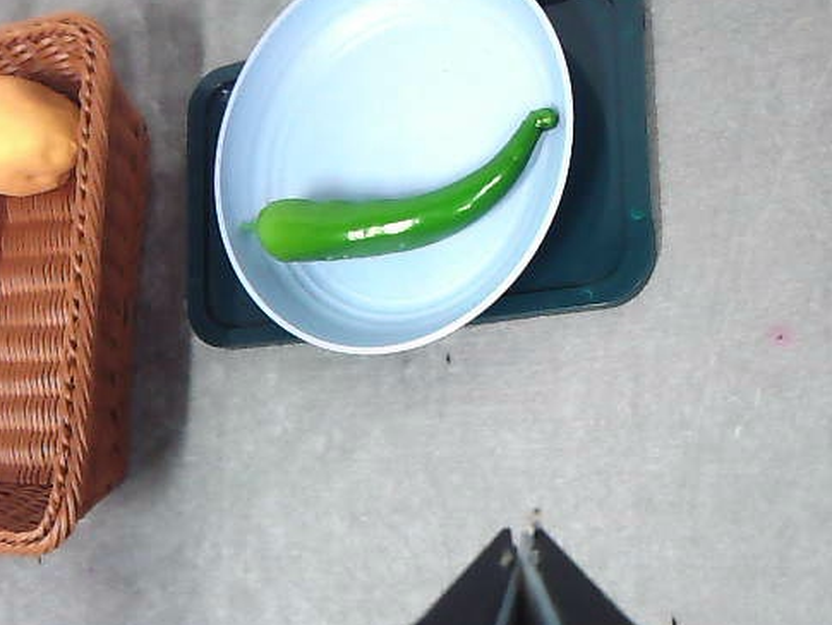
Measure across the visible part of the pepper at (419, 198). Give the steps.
Real size: about 13.8 cm
Opposite edges: (267, 252), (526, 161)
Size in pixels = sqrt((526 - 267)^2 + (252 - 161)^2) = 275 px
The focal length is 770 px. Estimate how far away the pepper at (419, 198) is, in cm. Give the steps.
Depth = focal length * real size / size in pixels = 770 * 13.8 / 275 = 38.6 cm
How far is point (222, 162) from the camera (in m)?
0.408
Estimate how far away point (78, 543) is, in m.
0.472
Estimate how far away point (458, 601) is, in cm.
10.1
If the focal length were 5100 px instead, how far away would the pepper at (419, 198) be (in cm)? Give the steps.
Depth = focal length * real size / size in pixels = 5100 * 13.8 / 275 = 255.9 cm
